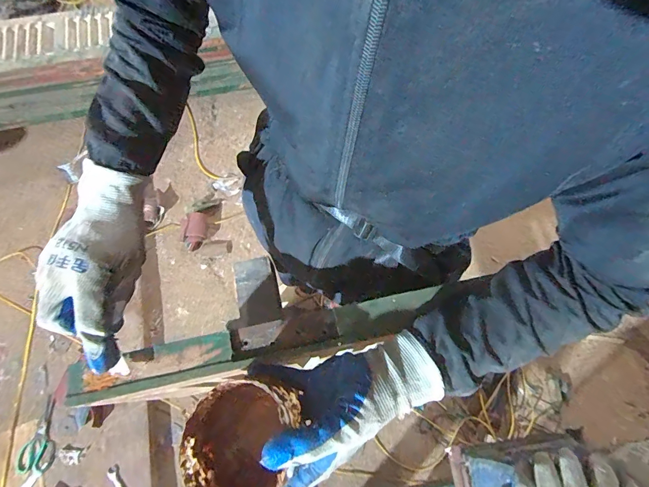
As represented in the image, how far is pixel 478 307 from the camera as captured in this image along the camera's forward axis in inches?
12.08

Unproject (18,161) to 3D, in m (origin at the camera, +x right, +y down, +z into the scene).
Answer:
(-1.396, -0.374, 1.627)

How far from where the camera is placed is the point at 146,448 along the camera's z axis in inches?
44.21

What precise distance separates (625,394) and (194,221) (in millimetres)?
1678

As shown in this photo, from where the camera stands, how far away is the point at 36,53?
1320 millimetres

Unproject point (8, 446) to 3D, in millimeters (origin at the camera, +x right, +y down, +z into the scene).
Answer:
(-1067, 685, 1202)

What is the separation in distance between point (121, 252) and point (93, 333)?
0.07 metres

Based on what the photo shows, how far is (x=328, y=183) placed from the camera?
0.25 meters

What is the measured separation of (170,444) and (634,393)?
157.0cm

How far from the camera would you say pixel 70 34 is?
1.35 m

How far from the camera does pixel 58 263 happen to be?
0.29 meters

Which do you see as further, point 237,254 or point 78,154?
point 78,154

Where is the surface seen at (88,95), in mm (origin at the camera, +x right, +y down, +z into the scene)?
(-1030, -647, 1557)

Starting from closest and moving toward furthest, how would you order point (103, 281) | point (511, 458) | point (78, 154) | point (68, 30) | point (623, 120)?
point (623, 120), point (103, 281), point (511, 458), point (68, 30), point (78, 154)

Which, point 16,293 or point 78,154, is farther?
point 78,154

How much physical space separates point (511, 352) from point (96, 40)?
67.96 inches

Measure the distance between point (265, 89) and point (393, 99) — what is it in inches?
4.50

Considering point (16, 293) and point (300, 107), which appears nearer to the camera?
point (300, 107)

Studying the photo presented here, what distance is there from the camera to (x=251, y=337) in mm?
337

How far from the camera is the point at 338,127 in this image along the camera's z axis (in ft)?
0.67

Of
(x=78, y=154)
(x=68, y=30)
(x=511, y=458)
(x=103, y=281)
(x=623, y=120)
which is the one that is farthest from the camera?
(x=78, y=154)

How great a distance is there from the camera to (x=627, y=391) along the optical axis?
3.988 feet

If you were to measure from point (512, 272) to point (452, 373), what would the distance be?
10.7cm
